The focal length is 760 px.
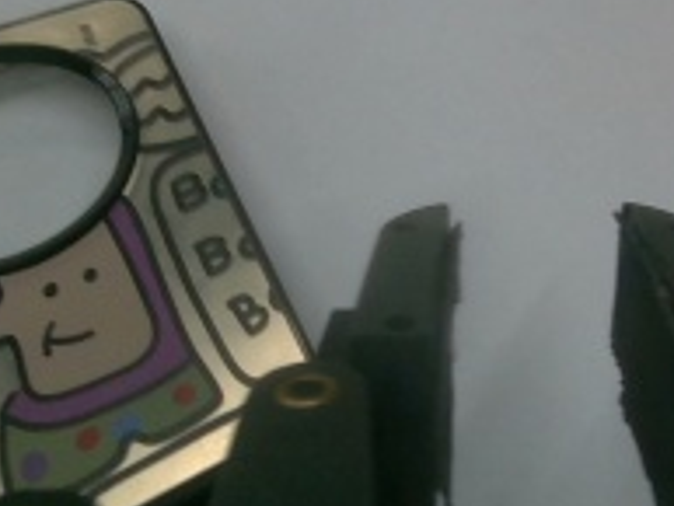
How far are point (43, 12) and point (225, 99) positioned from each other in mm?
53

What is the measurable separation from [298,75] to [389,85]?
2.2 centimetres

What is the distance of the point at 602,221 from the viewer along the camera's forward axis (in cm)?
15.8

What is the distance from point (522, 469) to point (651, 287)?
0.064m

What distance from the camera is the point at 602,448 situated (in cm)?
13.7

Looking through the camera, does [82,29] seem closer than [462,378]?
No

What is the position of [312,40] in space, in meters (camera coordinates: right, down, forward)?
(-0.005, -0.052, 0.185)

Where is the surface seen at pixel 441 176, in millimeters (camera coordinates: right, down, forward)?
(24, -17, 166)

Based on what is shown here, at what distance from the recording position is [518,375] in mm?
144

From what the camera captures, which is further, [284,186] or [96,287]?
[284,186]

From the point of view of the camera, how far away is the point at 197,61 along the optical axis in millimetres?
184

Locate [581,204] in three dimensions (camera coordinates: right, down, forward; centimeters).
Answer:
(5.4, -1.1, 16.0)

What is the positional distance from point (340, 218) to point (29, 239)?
0.205ft

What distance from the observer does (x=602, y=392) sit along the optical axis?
141 mm

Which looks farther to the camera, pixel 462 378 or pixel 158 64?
pixel 158 64

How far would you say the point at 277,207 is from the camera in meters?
0.164

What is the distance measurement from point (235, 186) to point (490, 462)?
78 mm

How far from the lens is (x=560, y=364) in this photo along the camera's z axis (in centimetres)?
14.5

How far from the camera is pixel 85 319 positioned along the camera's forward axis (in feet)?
0.466

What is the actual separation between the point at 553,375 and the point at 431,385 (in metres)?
0.074

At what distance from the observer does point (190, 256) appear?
147 mm
